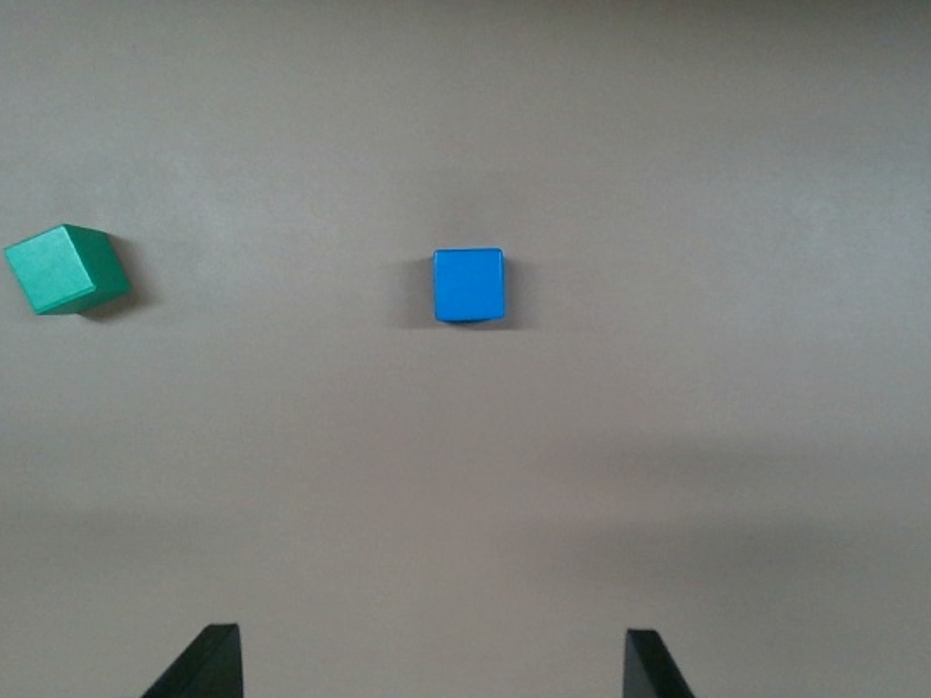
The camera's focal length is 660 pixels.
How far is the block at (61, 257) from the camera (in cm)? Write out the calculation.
Physical size ≈ 5.9 cm
Opposite edges: (49, 229), (84, 309)
Apparent size = √((84 − 49)² + (309 − 229)²) = 87 px
Depth = focal length × physical size / apparent size = 660 × 5.9 / 87 = 44.8 cm
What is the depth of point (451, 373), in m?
0.522
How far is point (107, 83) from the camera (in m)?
0.482
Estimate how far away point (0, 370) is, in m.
0.512
